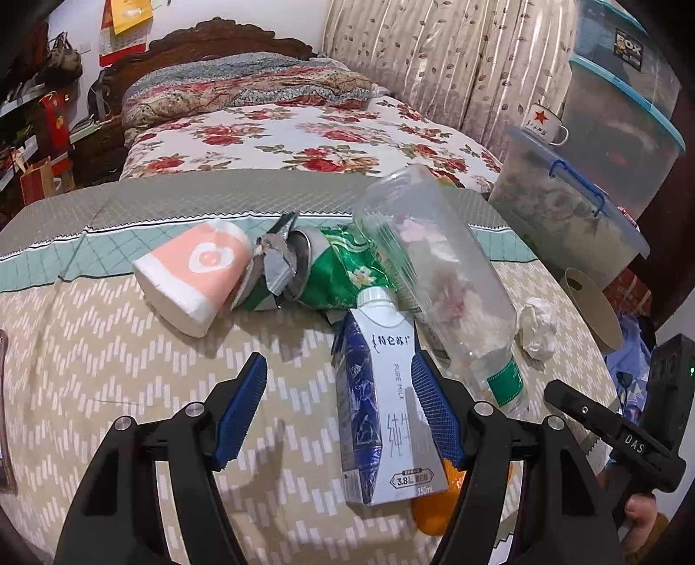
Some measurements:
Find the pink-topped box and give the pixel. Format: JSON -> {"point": null}
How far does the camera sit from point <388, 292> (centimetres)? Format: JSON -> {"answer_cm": 18}
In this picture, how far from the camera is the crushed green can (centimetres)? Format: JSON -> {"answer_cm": 19}
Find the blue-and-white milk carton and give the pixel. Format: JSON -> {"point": [387, 413]}
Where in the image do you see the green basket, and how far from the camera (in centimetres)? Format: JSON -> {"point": null, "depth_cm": null}
